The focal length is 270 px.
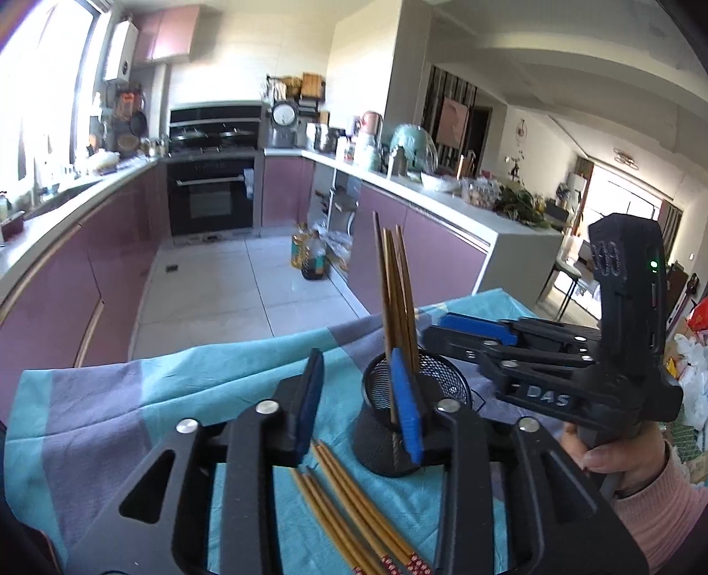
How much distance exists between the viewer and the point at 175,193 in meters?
1.815

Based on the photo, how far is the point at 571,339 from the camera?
0.157m

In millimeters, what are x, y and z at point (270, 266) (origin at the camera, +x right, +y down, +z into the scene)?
(-666, -139, 2006)

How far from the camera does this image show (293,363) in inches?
12.68

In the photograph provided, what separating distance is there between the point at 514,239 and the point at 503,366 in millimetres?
801

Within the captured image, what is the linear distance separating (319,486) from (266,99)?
2975 mm

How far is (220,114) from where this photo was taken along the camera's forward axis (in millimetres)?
1931

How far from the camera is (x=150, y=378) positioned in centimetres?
24.0

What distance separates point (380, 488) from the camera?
20.2 centimetres

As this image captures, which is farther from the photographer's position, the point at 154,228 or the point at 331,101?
the point at 331,101

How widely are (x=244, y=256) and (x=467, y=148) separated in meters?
3.567

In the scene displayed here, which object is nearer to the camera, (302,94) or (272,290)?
(272,290)

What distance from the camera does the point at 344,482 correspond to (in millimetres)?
203

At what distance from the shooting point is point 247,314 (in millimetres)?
1508

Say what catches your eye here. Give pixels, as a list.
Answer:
- pink sleeve (663, 506)
- black mesh cup (381, 447)

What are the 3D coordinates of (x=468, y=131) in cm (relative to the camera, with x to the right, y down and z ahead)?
(168.8, -234.3, 341.4)

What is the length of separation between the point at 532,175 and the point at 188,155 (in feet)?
17.382
